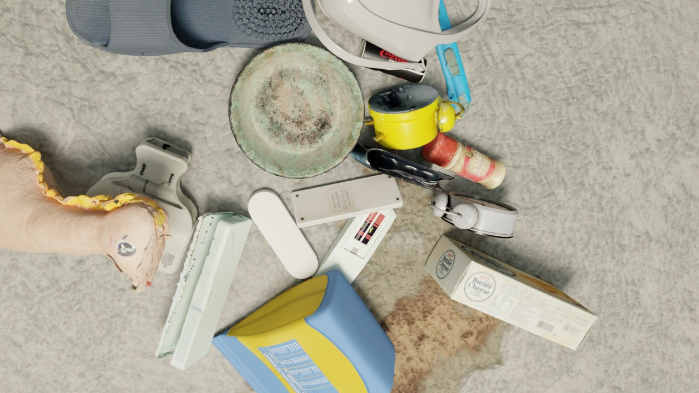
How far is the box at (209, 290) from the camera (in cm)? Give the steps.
Edge pixels: (228, 212), (176, 367)
Actual size across the line of sight ≈ 20.6 cm
Apparent size = √((228 − 176)² + (367 − 212)²) = 163 px
Focal length ≈ 500 px
Depth = focal length × actual size / apparent size = 500 × 20.6 / 163 = 63.2 cm
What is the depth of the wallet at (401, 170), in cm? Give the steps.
Edge pixels: (356, 144), (450, 180)
Actual size across the line of sight ≈ 12.3 cm
Apparent size = √((450 − 356)² + (180 − 144)²) = 101 px
Depth = focal length × actual size / apparent size = 500 × 12.3 / 101 = 60.9 cm
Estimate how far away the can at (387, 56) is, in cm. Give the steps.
Edge pixels: (359, 53), (425, 72)
Actual size across the line of sight ≈ 8.3 cm
Apparent size = √((425 − 359)² + (72 − 53)²) = 69 px
Depth = focal length × actual size / apparent size = 500 × 8.3 / 69 = 60.1 cm
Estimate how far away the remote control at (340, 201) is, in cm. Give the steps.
Edge pixels: (293, 210), (398, 188)
Actual size across the line of sight ≈ 13.7 cm
Apparent size = √((398 − 293)² + (210 − 188)²) = 107 px
Depth = focal length × actual size / apparent size = 500 × 13.7 / 107 = 64.0 cm
